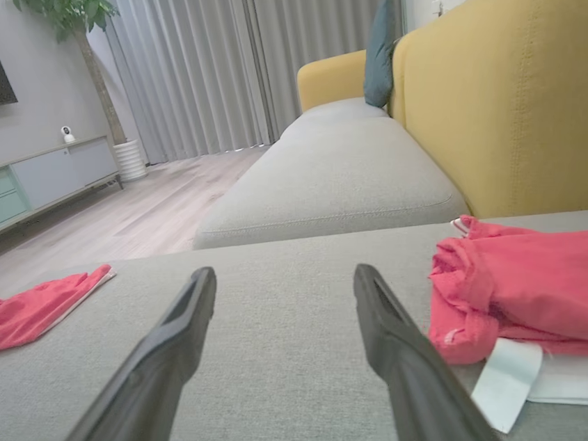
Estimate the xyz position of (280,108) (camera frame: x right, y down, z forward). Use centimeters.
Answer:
(-15.3, -119.8, 378.5)

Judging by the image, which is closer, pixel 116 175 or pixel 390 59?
pixel 390 59

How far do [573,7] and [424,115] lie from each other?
65.7 cm

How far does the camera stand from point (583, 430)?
0.172 meters

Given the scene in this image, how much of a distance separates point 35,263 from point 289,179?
167.1 cm

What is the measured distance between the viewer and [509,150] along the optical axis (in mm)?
531

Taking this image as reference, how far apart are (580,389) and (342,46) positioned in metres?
3.782

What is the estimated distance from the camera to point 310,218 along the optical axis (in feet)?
2.160

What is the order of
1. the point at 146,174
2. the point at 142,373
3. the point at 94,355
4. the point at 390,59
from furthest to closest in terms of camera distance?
1. the point at 146,174
2. the point at 390,59
3. the point at 94,355
4. the point at 142,373

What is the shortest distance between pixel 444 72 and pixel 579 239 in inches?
26.55

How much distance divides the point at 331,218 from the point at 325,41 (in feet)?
11.015

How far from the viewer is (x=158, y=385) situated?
2.61 inches

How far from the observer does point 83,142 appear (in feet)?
9.002

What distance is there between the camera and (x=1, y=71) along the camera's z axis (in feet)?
7.928

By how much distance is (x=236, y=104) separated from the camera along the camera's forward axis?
3.828m

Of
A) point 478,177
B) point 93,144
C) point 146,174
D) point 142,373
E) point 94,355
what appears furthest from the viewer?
point 146,174

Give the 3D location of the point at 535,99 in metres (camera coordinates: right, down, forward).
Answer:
(0.329, -0.164, 0.487)

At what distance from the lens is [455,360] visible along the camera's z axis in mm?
211

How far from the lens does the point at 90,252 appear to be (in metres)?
1.729

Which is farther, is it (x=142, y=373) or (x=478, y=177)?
(x=478, y=177)

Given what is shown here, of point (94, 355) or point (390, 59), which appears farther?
point (390, 59)

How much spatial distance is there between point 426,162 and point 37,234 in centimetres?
255.4

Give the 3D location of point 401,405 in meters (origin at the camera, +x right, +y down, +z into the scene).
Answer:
(0.023, 0.039, 0.070)
